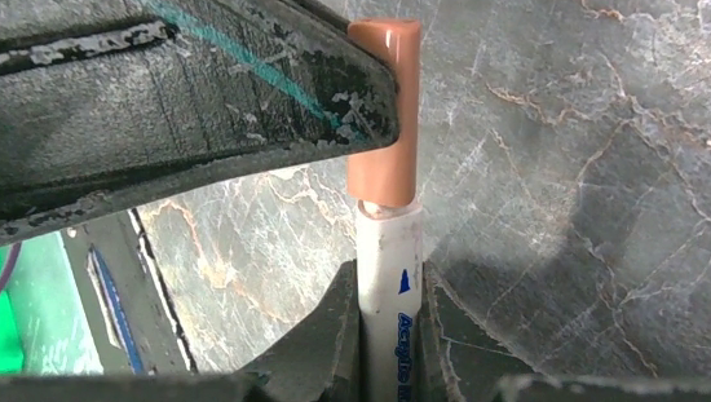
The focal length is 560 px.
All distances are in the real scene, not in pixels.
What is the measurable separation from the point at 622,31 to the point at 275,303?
0.508 ft

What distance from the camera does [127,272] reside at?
33.9 centimetres

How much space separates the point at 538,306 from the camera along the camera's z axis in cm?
12.8

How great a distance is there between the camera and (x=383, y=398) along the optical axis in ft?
0.352

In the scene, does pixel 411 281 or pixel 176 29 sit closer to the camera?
pixel 176 29

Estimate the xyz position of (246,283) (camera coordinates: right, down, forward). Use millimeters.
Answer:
(-44, 34, 233)

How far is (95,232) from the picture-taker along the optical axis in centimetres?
37.3

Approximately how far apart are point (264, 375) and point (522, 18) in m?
0.098

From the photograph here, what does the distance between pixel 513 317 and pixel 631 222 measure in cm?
3.8

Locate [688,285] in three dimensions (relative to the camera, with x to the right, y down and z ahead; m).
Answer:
(0.064, 0.016, 0.102)

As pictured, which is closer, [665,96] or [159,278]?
[665,96]

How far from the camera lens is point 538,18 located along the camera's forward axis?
0.124 m

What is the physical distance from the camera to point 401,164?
94mm

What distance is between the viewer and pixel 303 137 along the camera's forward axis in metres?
0.088

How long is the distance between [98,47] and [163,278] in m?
0.236

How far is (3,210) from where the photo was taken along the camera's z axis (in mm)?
87

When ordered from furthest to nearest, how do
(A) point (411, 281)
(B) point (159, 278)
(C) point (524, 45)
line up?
(B) point (159, 278), (C) point (524, 45), (A) point (411, 281)

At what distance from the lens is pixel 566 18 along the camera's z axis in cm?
11.9

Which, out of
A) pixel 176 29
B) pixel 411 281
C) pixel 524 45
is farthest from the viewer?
pixel 524 45

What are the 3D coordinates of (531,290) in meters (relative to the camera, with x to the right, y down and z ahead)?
(0.042, 0.021, 0.129)

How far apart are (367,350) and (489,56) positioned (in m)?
0.077

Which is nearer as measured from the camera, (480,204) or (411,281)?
(411,281)

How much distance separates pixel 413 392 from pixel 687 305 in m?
0.056
